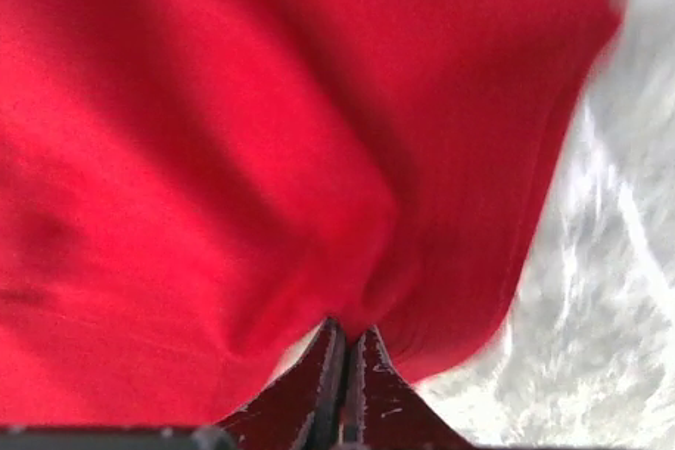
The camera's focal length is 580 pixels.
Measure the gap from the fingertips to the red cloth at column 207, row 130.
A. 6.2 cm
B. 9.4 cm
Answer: A. 6.2 cm
